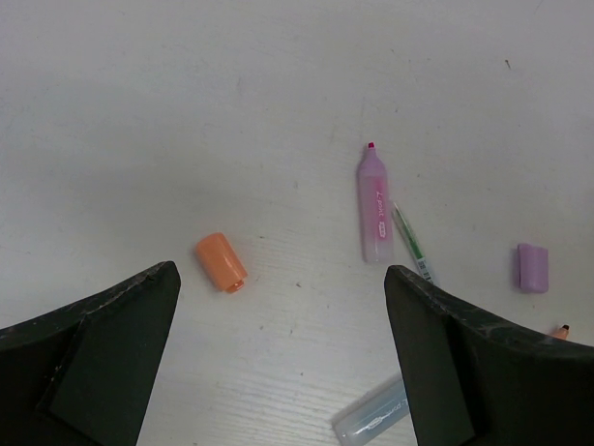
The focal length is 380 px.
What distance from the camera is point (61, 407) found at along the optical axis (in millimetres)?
77

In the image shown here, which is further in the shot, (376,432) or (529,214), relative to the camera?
(529,214)

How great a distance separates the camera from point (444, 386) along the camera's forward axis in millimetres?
91

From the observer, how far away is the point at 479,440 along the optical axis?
0.251 ft

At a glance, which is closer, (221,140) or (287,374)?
(287,374)

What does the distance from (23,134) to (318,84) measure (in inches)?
9.27

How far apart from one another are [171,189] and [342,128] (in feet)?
0.502

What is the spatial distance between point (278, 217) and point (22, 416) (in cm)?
24.5

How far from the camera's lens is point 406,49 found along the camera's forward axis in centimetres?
36.2

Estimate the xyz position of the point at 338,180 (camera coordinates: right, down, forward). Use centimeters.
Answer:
(3.5, -3.6, 32.2)

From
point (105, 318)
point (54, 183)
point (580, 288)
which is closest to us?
point (105, 318)

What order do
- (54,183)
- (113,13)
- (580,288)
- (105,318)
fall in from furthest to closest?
(580,288), (113,13), (54,183), (105,318)

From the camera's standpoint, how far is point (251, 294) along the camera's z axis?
0.290 meters

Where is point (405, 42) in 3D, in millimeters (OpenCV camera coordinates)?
(104, -172, 363)

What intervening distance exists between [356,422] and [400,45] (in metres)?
0.332

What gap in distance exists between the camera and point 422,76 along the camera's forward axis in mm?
360

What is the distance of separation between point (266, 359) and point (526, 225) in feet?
0.876

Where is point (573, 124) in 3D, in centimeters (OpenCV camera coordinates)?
(28.2, -10.1, 38.8)

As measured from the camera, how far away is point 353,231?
12.46 inches

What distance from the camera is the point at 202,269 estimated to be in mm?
286

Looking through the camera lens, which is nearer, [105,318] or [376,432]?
[105,318]

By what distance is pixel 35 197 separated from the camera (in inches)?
10.66

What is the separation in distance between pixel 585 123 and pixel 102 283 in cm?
47.8
